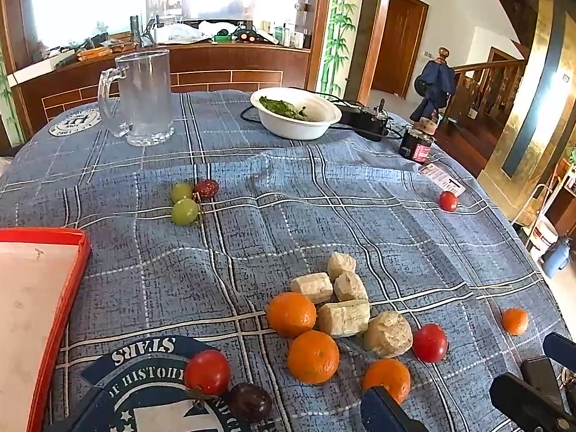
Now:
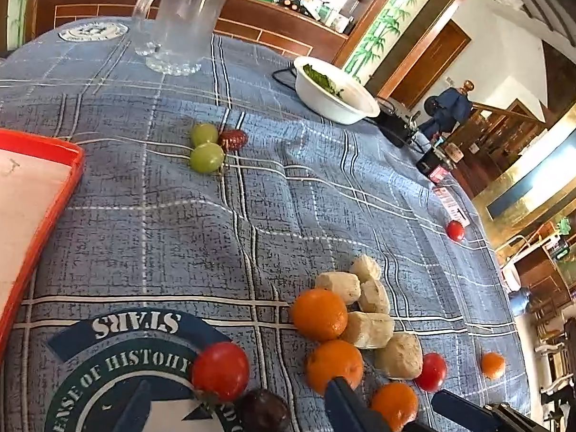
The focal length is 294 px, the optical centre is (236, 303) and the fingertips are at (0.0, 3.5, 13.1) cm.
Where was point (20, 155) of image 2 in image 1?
[41, 245]
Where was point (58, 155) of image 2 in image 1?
[68, 239]
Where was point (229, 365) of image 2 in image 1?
[210, 367]
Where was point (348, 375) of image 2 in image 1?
[318, 359]
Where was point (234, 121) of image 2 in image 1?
[204, 173]
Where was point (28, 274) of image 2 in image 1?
[60, 328]
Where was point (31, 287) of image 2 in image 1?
[66, 338]
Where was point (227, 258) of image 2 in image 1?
[207, 287]
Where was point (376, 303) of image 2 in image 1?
[349, 292]
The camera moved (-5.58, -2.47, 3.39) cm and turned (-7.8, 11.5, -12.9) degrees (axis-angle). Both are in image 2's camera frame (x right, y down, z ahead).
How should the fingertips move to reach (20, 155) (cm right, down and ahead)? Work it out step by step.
In image 1: (41, 245)
Lens distortion: too large to triangulate
Estimated depth ≈ 16.1 cm
Right of the camera ≈ -16.9 cm
Down from the camera ≈ -11.5 cm
From the fingertips = (right, down, depth) - fingertips = (-16.9, -11.5, 16.1) - (0.0, 3.5, 13.1) = (-16.9, -15.0, 3.0) cm
Between the fingers? no
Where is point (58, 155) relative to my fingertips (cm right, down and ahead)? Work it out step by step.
In image 1: (68, 239)
Lens distortion: too large to triangulate
Estimated depth ≈ 16.2 cm
Right of the camera ≈ -12.8 cm
Down from the camera ≈ -10.6 cm
From the fingertips = (right, down, depth) - fingertips = (-12.8, -10.6, 16.2) - (0.0, 3.5, 13.1) = (-12.8, -14.1, 3.1) cm
Between the fingers? no
